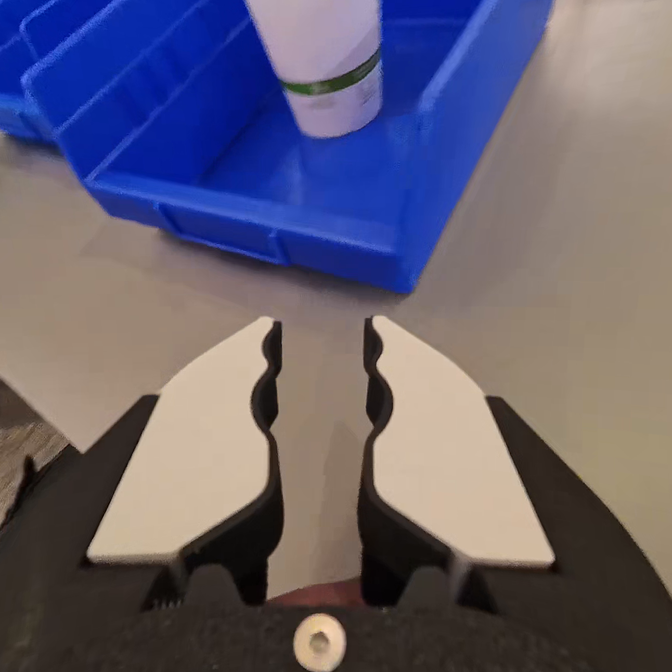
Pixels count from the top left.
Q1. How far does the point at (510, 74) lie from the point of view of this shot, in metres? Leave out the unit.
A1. 0.244

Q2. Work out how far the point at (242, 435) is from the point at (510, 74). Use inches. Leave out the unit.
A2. 10.2

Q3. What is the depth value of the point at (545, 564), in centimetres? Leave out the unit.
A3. 6.1

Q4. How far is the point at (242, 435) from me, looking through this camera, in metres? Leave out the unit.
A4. 0.081

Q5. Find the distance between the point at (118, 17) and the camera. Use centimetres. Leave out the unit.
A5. 24.2

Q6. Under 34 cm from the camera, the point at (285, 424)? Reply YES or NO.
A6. YES

